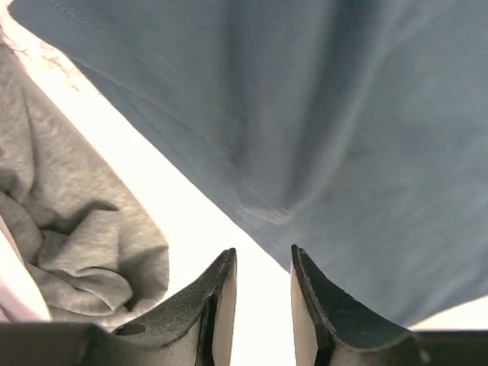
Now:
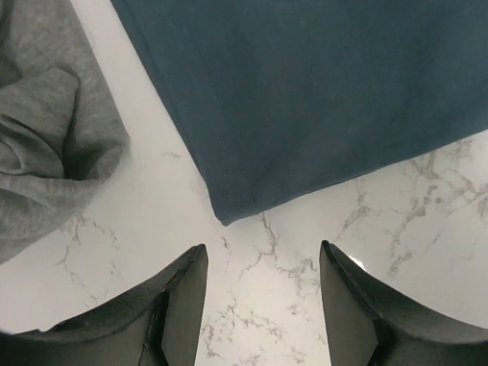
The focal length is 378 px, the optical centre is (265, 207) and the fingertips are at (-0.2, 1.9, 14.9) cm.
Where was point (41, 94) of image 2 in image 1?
[98, 240]
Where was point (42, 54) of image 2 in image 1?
[78, 196]
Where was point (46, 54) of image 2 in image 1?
[81, 195]
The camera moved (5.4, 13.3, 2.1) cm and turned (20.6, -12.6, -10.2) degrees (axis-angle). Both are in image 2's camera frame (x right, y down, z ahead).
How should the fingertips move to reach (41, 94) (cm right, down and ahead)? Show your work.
In image 1: (98, 240)
Lens distortion: small
Corrected for the turn = (98, 240) rotated by (-20.6, 12.6, 10.2) degrees = (165, 355)
Shift in y = 355 − 94 = 261 px
Pixels from centre = 355 − 207 = 148 px
Depth = (focal length × move down − pixels from centre × move ahead) ÷ shift = (378 × 13.3 − 148 × 2.1) ÷ 261 = (5027.4 − 310.8) ÷ 261 = 4716.6 ÷ 261 = 18.1 cm
Right of the camera ≈ -10.9 cm
Down from the camera ≈ -5.5 cm
From the fingertips = (right, down, depth) − fingertips = (-10.9, -5.5, 18.1) − (-0.2, 1.9, 14.9) = (-10.7, -7.4, 3.2) cm
Between the fingers? no
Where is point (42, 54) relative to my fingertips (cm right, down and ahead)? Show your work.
In image 1: (78, 196)
Lens distortion: small
Corrected for the turn = (78, 196) rotated by (-20.6, 12.6, 10.2) degrees = (161, 306)
Shift in y = 306 − 54 = 252 px
Pixels from centre = 306 − 207 = 99 px
Depth = (focal length × move down − pixels from centre × move ahead) ÷ shift = (378 × 13.3 − 99 × 2.1) ÷ 252 = (5027.4 − 207.9) ÷ 252 = 4819.5 ÷ 252 = 19.1 cm
Right of the camera = (x − centre x) × depth ÷ focal length = (42 − 265) × 19.1 ÷ 378 = -11.3 cm
Down from the camera = (y − centre y) × depth ÷ focal length = (54 − 207) × 19.1 ÷ 378 = -7.7 cm
From the fingertips = (right, down, depth) − fingertips = (-11.3, -7.7, 19.1) − (-0.2, 1.9, 14.9) = (-11.1, -9.6, 4.2) cm
Between the fingers? no
